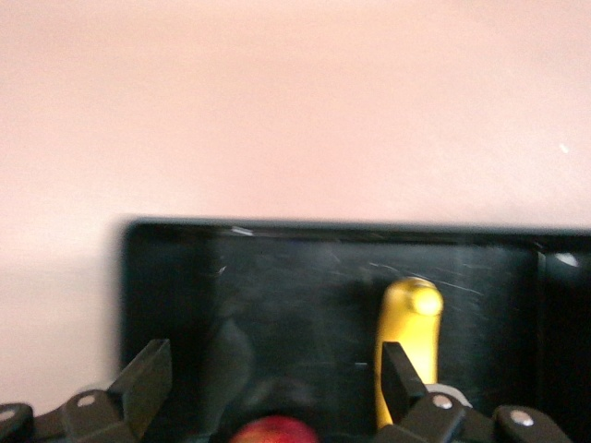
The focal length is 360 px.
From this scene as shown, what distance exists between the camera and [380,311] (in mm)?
292

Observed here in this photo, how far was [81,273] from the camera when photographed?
296mm

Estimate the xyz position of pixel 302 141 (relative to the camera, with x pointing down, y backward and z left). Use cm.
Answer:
(-6.9, -29.5, -0.3)

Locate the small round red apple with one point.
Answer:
(273, 432)

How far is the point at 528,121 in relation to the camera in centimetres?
29.4

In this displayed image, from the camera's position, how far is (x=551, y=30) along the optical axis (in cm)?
29.5

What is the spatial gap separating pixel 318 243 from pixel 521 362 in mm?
193

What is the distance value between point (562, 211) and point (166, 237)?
1.045 ft

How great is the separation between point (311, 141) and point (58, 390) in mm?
296

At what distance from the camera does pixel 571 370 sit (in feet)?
0.864

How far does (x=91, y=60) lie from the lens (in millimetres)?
297

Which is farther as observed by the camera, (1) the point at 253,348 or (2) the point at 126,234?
(1) the point at 253,348

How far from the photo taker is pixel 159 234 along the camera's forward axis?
25.6 centimetres

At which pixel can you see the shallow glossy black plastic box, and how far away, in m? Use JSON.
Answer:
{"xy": [305, 278], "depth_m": 0.293}

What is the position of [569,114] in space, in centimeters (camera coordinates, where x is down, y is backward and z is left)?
(-9.2, -29.4, -22.4)

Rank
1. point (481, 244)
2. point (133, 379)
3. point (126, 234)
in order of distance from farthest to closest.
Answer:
point (481, 244) > point (126, 234) > point (133, 379)

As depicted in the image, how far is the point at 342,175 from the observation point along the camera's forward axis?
29.5cm

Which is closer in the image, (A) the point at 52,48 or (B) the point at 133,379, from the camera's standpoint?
(B) the point at 133,379

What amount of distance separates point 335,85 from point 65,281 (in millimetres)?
278
